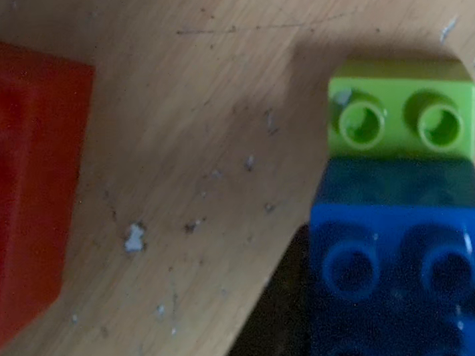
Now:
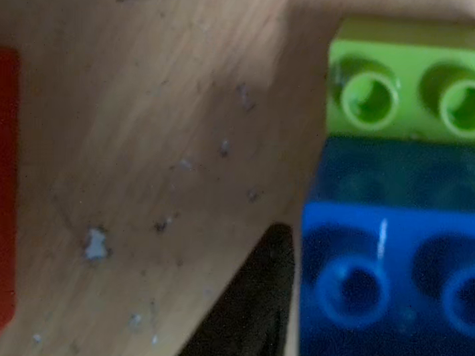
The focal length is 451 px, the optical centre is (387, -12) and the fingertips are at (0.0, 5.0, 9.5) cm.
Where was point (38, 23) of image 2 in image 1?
[113, 46]
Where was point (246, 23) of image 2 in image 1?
[277, 58]
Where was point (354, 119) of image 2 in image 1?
[349, 140]
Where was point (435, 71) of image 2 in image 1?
[415, 98]
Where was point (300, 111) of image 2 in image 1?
[314, 138]
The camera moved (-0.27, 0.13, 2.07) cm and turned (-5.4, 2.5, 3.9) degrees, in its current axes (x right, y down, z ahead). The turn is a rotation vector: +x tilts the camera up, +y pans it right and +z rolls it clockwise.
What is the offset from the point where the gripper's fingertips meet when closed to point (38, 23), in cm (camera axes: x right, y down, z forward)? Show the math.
Same point in image 1: (113, 46)
Lens distortion: small
With the camera's turn undone = (113, 46) rotated by (5.4, -2.5, -3.9) degrees = (91, 24)
Disparity in x = 91 - 38 = 53 px
Pixels from centre = 91 - 387 = -296 px
Depth = (focal length * move right - pixels from centre * move ahead) / disparity = (451 * (-0.27) - (-296) * 2.07) / 53 = (-121.77 - (-612.72)) / 53 = 490.95 / 53 = 9.3 cm
Right of the camera = (x - centre x) * depth / focal length = (38 - 387) * 9.3 / 451 = -7.2 cm
Down from the camera = (y - centre y) * depth / focal length = (23 - (-12)) * 9.3 / 451 = 0.7 cm
Offset = (right, down, depth) - fingertips = (-7.2, 0.7, 9.3) - (0.0, 5.0, 9.5) = (-7.2, -4.3, -0.2) cm
Would the fingertips close on that exact spot? no
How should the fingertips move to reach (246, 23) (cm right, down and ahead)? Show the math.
Same point in image 1: (277, 58)
Lens distortion: small
With the camera's turn undone = (277, 58) rotated by (5.4, -2.5, -3.9) degrees = (261, 24)
Disparity in x = 261 - 246 = 15 px
Pixels from centre = 261 - 387 = -126 px
Depth = (focal length * move right - pixels from centre * move ahead) / disparity = (451 * (-0.27) - (-126) * 2.07) / 15 = (-121.77 - (-260.82)) / 15 = 139.05 / 15 = 9.3 cm
Right of the camera = (x - centre x) * depth / focal length = (246 - 387) * 9.3 / 451 = -2.9 cm
Down from the camera = (y - centre y) * depth / focal length = (23 - (-12)) * 9.3 / 451 = 0.7 cm
Offset = (right, down, depth) - fingertips = (-2.9, 0.7, 9.3) - (0.0, 5.0, 9.5) = (-2.9, -4.3, -0.2) cm
Would the fingertips close on that exact spot? no
